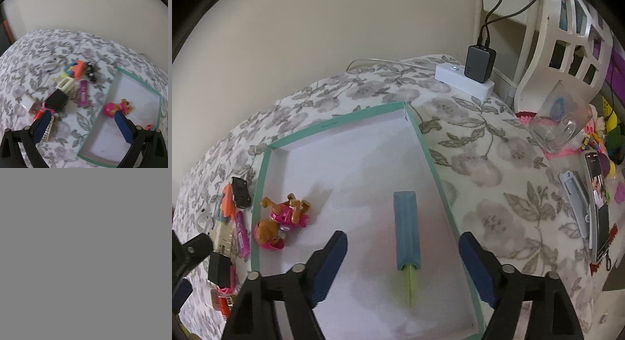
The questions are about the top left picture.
teleop here, will the purple tube near (83, 92) fit between the pads at 0.01 meters open? (Y/N)
N

distance the teal-rimmed tray near (139, 80) and the purple tube near (83, 92)
Report lengths in m.
0.211 meters

What's the camera depth reading for the teal-rimmed tray near (139, 80) (m)?
0.234 meters

